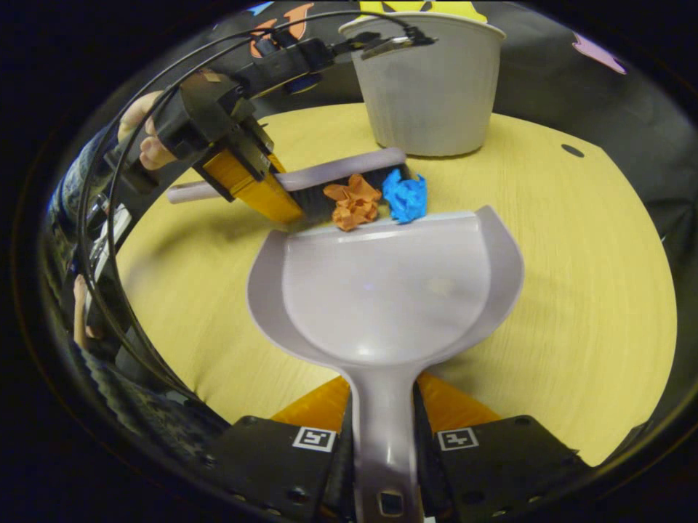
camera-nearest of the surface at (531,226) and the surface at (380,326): the surface at (380,326)
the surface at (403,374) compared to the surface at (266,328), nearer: the surface at (403,374)
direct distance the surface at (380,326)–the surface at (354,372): 6 centimetres
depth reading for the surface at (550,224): 21 centimetres
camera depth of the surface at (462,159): 30 centimetres
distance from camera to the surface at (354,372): 12 centimetres
